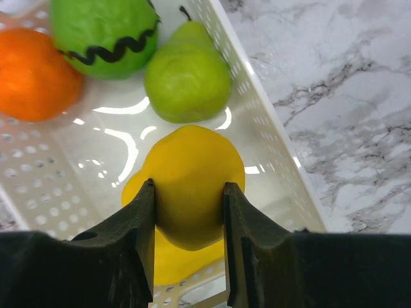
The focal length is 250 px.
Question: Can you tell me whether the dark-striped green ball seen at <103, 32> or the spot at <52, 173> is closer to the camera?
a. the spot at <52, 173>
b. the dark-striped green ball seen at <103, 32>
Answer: b

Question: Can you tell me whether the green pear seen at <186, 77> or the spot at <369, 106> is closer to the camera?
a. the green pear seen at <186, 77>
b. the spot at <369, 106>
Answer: a

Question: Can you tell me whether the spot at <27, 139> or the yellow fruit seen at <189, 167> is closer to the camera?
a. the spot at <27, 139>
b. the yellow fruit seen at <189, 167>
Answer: b

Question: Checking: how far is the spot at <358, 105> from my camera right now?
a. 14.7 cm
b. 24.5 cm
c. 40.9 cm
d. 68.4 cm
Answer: b

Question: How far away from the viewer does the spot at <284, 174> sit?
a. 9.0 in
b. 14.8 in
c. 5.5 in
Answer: a

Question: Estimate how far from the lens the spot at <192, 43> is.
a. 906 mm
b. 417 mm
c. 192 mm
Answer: c

